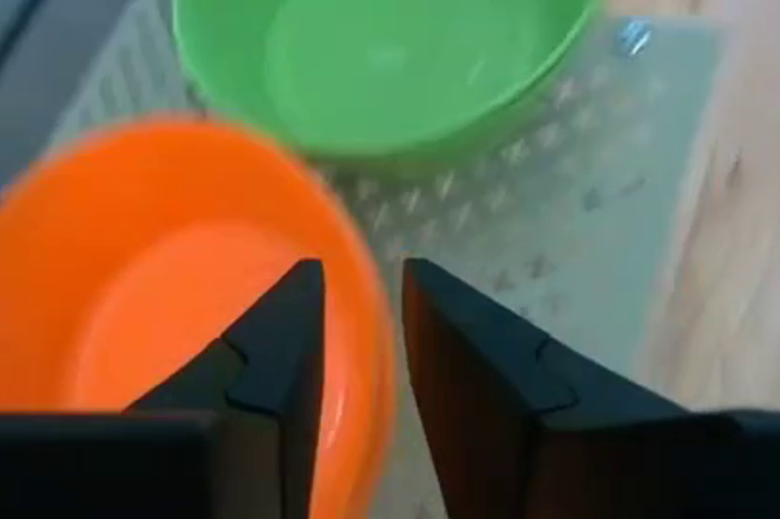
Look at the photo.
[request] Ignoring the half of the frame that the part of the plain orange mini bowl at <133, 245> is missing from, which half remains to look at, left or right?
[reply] left
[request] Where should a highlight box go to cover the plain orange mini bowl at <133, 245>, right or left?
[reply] left
